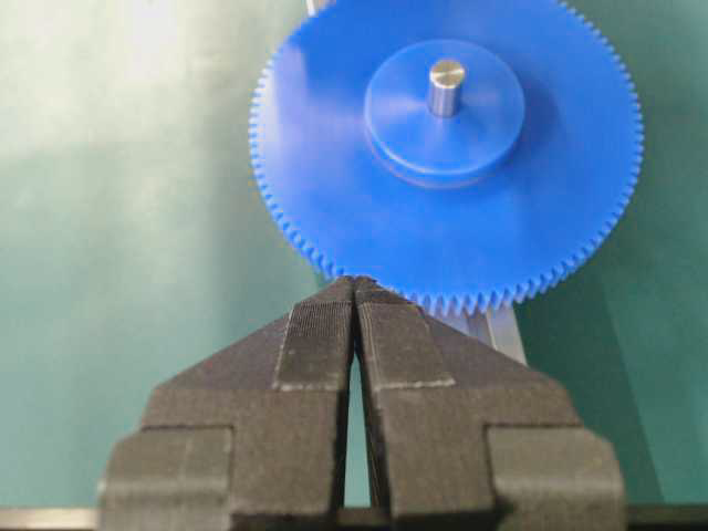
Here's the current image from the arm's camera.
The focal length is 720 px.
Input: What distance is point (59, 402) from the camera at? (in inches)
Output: 11.7 inches
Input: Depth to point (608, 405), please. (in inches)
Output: 11.1 inches
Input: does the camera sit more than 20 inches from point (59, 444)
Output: no
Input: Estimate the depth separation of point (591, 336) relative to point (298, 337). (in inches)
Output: 7.0 inches
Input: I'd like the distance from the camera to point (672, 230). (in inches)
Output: 12.1 inches
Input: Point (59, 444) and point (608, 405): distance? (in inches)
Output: 8.7 inches
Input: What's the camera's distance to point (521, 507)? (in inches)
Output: 3.0 inches
